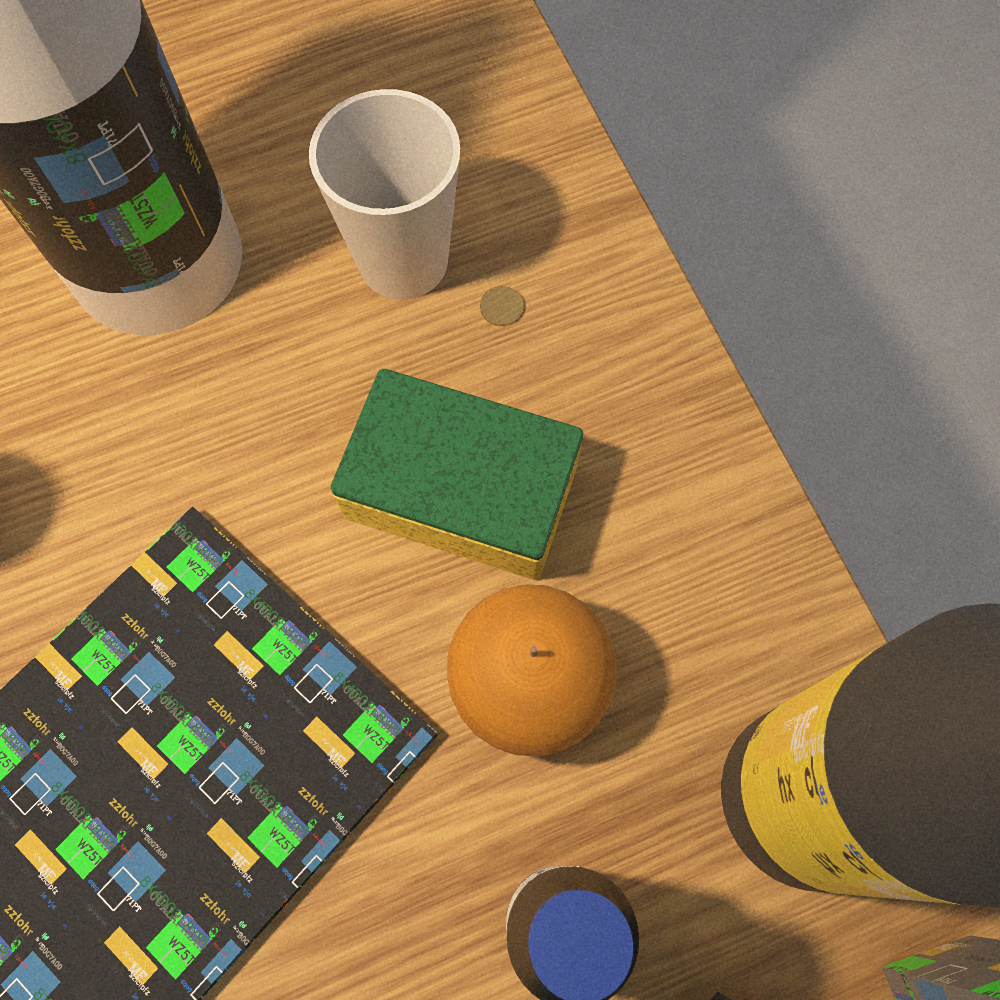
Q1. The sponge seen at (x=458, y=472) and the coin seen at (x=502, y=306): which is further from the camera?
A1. coin

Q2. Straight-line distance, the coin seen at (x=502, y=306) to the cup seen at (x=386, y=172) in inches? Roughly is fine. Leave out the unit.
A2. 3

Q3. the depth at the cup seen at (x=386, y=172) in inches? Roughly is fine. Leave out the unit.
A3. 20

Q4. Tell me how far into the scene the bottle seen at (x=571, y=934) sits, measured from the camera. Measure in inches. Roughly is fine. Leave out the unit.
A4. 12

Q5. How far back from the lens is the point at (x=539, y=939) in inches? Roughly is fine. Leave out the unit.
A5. 12

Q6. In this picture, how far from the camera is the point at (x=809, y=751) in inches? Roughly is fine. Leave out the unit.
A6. 12

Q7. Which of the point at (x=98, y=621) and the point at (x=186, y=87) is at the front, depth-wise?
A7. point at (x=98, y=621)

